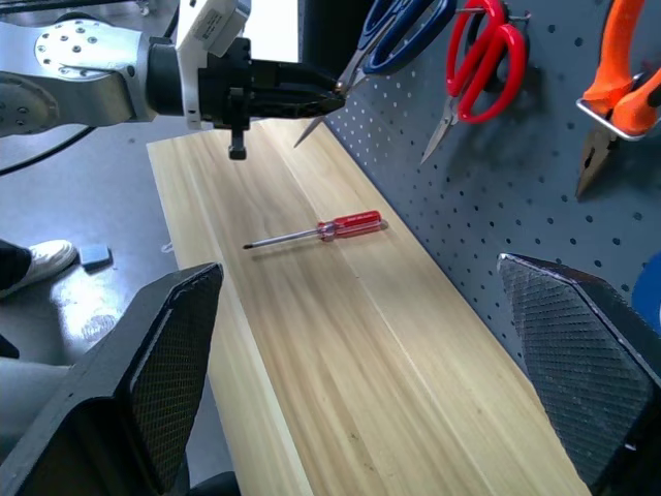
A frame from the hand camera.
(1) Estimate depth: pixel [274, 330].
Options: 0.20 metres | 0.43 metres | 0.29 metres
Solution: 0.43 metres
(2) From this vantage point, how far off is the red scissors at [478, 58]?
Options: 0.30 metres | 0.84 metres | 0.50 metres | 0.18 metres
Solution: 0.30 metres
(3) Determine the distance from the red scissors at [478, 58] to the slim red-handled screwdriver at [315, 230].
Options: 0.28 metres | 0.53 metres
Solution: 0.28 metres
(4) Camera-to-slim red-handled screwdriver at [315, 230] range?
Options: 1.14 metres | 2.51 metres | 0.52 metres
Solution: 0.52 metres
(5) Please determine how far apart pixel [497, 479] and pixel [274, 330] are.
Options: 0.25 metres | 0.11 metres
Solution: 0.25 metres
(6) Along the viewing direction, how far away is pixel [166, 299]?
Options: 0.04 metres | 0.07 metres | 0.15 metres
Solution: 0.07 metres
